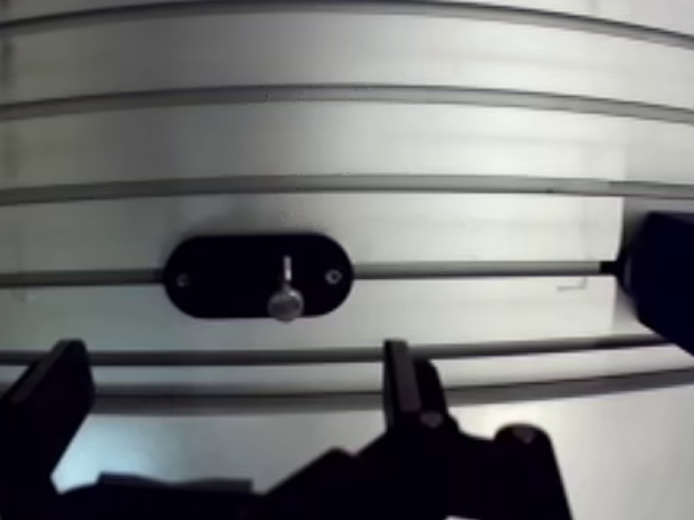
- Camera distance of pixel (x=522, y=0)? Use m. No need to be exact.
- Around 0.32 m
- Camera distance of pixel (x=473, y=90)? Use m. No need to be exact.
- Around 0.33 m
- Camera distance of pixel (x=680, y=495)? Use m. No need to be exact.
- Around 0.39 m
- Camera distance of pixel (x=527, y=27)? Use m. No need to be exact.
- Around 0.32 m
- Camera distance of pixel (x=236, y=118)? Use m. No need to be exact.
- Around 0.32 m
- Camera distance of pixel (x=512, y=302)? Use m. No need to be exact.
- Around 0.36 m
